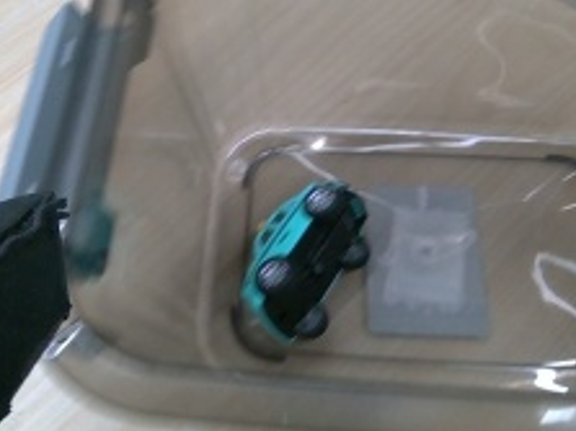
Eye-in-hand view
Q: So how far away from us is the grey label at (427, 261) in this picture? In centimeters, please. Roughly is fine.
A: 26 centimeters
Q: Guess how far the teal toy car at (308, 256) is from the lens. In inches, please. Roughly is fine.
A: 9 inches
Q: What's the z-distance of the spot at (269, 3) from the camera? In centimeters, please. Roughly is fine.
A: 22 centimeters
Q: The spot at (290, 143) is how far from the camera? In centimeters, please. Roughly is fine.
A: 29 centimeters
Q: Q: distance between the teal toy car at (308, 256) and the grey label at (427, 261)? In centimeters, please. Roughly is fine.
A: 6 centimeters
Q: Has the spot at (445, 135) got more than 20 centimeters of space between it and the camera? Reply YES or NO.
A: YES
